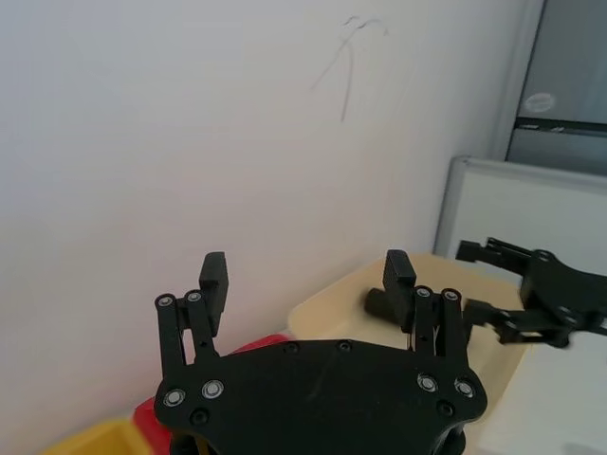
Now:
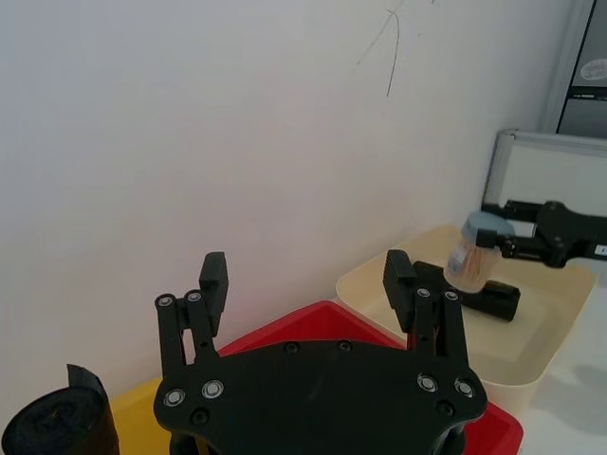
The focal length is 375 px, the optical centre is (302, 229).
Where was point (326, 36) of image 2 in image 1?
[275, 59]
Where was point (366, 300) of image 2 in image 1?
[320, 331]
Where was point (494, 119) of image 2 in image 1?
[447, 147]
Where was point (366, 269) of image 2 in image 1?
[320, 299]
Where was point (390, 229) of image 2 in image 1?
[345, 257]
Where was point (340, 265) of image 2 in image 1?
[292, 295]
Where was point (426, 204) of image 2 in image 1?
[382, 230]
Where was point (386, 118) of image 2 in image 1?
[339, 144]
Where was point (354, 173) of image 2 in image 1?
[306, 200]
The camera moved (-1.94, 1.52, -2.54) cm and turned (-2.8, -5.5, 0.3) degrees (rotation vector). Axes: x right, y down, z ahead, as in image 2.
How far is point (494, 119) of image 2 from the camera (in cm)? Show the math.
In image 1: (447, 147)
Lens distortion: small
Without the rotation = (447, 147) rotated by (2.8, 5.5, -0.3) degrees = (492, 123)
Shift in y = 123 - 119 = 4 px, too small to triangulate
Estimated depth ≈ 77.8 cm
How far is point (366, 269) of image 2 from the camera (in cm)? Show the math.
In image 1: (320, 299)
Lens distortion: small
Without the rotation = (320, 299) rotated by (2.8, 5.5, -0.3) degrees = (356, 281)
Shift in y = 281 - 269 = 12 px
Pixels from centre = 281 - 229 = 52 px
Depth = (focal length · move down - pixels from centre · move ahead) / shift = (375 · 1.52 - 52 · (-2.54)) / 12 = (570 - (-132.08)) / 12 = 702.08 / 12 = 58.5 cm
